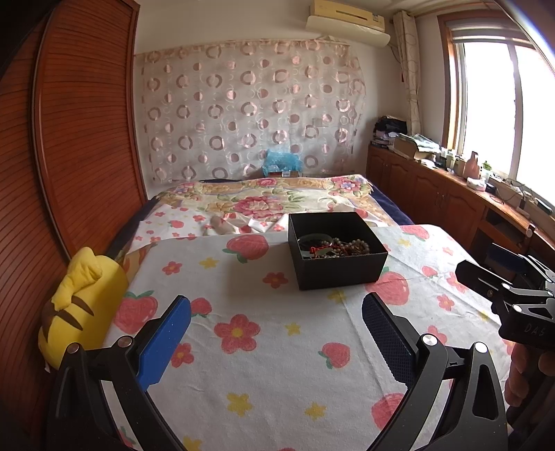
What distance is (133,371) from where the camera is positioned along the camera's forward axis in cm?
4.7

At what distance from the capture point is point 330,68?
1.572 metres

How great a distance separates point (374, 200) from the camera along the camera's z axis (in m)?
1.230

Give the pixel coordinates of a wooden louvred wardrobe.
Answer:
[69,138]

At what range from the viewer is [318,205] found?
116.5 cm

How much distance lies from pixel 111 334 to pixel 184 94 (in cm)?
211.3

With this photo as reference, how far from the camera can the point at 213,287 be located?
11.63 inches

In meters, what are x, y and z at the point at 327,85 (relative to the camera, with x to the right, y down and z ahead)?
(0.490, -1.476, 1.671)

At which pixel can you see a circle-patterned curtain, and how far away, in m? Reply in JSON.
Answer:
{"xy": [250, 115], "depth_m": 1.792}

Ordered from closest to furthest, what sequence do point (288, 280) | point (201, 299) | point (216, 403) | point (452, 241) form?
1. point (216, 403)
2. point (201, 299)
3. point (288, 280)
4. point (452, 241)

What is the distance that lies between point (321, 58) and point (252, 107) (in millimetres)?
880

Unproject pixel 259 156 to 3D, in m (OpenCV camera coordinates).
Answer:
(-0.173, -0.790, 2.036)

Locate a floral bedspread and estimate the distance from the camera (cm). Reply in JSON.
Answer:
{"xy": [263, 201], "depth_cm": 122.6}

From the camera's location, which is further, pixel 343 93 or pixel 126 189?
pixel 343 93

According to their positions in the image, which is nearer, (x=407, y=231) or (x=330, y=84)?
(x=407, y=231)

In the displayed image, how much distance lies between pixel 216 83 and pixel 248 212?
1441 mm

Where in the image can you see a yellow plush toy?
(80,305)

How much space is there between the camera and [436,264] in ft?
1.067

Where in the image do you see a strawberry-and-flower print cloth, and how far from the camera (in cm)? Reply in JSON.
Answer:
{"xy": [277, 364], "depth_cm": 20.0}

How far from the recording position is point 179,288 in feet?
0.956

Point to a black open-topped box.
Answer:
(338, 255)

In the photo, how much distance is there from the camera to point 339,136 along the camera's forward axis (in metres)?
1.925

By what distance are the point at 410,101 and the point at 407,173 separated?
0.815m
